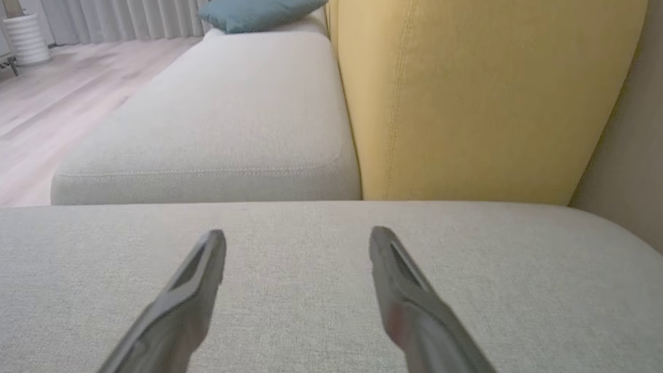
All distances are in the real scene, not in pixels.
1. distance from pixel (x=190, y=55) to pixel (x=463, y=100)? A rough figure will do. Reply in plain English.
The distance is about 105 centimeters.
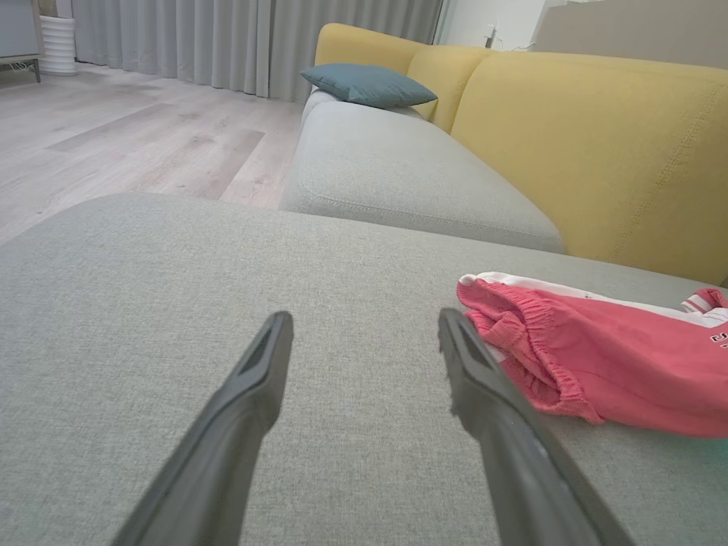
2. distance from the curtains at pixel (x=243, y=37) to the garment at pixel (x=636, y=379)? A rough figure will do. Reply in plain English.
The distance is about 388 centimeters.
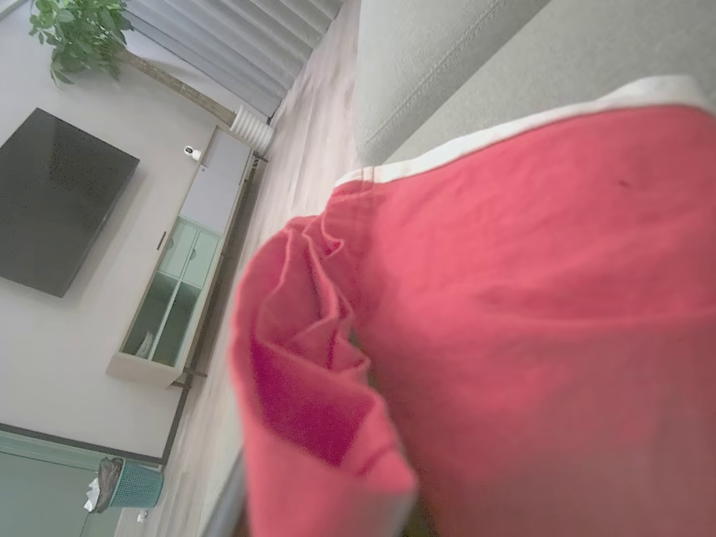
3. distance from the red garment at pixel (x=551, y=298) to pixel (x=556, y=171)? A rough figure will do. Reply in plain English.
The distance is about 5 centimeters.
